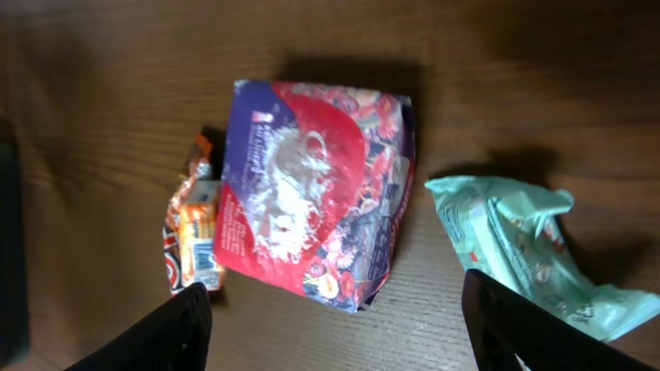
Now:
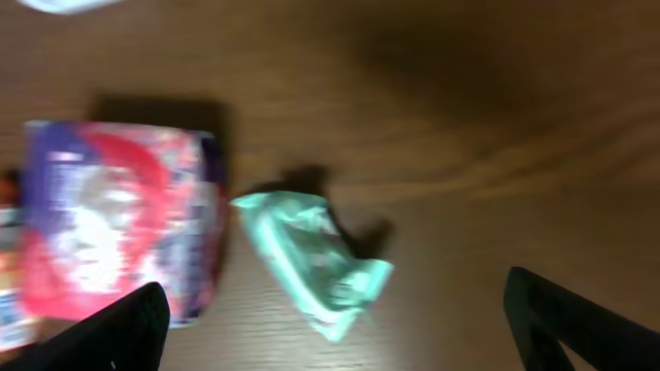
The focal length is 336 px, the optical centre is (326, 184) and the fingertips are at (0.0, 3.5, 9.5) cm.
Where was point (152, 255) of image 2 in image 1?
[339, 232]
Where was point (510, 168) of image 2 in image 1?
out of view
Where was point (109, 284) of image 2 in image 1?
[295, 255]
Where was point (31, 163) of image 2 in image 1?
[235, 122]
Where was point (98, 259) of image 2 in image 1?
[289, 227]
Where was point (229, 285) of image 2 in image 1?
[404, 275]
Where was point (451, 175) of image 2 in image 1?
out of view
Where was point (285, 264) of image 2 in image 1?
[498, 271]
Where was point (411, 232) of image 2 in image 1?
out of view
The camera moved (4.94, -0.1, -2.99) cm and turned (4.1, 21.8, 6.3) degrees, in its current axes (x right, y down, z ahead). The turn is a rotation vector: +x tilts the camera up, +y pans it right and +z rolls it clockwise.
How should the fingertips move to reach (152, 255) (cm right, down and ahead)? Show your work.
In image 1: (339, 232)
Lens distortion: small
Without the rotation = (339, 232) rotated by (-4.1, -21.8, -6.3) degrees = (213, 266)
Parallax in x = 213 - 152 = 61 px
Pixels from centre = 213 - 326 = -113 px
Depth = (focal length * move right - pixels from centre * move ahead) / parallax = (336 * 4.94 - (-113) * (-2.99)) / 61 = (1659.84 - 337.87) / 61 = 1321.97 / 61 = 21.7 cm
Right of the camera ≈ -11.5 cm
Down from the camera ≈ 4.6 cm
From the fingertips = (right, down, depth) - fingertips = (-11.5, 4.6, 21.7) - (0.0, 3.5, 9.5) = (-11.5, 1.1, 12.2) cm
Between the fingers? no
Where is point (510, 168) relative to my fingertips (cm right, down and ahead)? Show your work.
In image 1: out of view, so can't triangulate
Depth by eye ≈ 24.4 cm
Right of the camera ≈ 13.5 cm
Down from the camera ≈ -1.1 cm
From the fingertips = (right, down, depth) - fingertips = (13.5, -1.1, 24.4) - (0.0, 3.5, 9.5) = (13.5, -4.6, 14.9) cm
Between the fingers? no
